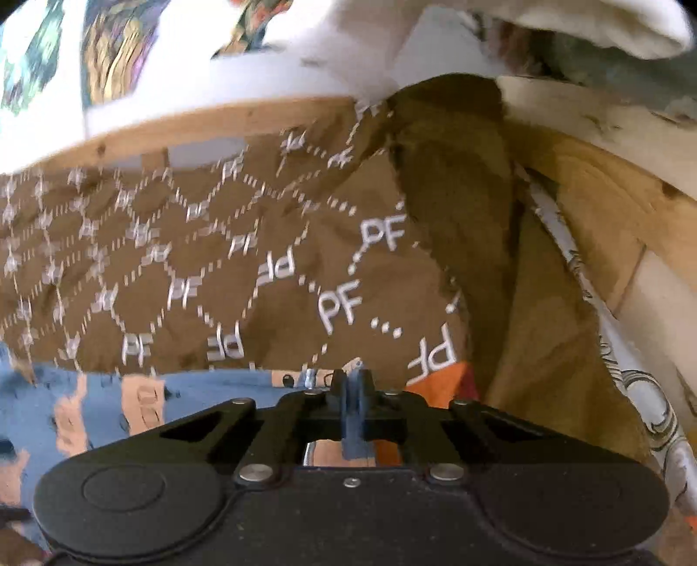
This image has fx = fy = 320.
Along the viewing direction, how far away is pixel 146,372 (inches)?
9.4
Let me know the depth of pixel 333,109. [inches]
15.8
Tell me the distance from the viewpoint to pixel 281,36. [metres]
0.158
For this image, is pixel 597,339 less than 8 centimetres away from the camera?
no
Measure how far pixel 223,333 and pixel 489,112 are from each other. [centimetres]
32.3
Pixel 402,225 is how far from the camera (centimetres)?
22.7
